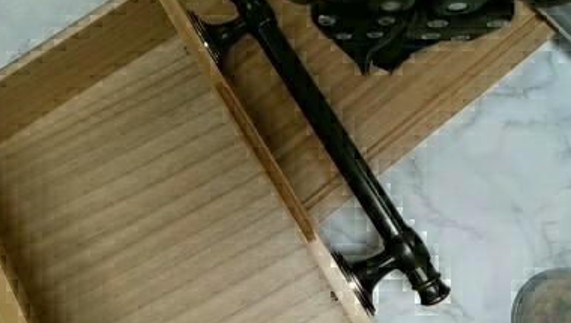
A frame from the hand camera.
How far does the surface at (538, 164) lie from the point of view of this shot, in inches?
I'd estimate 16.6 inches.

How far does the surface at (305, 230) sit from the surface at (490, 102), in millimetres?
roughly 225 millimetres

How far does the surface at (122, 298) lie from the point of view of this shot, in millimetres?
423 millimetres from the camera.

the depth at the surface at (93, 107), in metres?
The depth is 0.446 metres.

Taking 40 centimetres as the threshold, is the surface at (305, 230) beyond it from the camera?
No.

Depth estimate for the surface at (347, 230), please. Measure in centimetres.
About 43.4 centimetres.

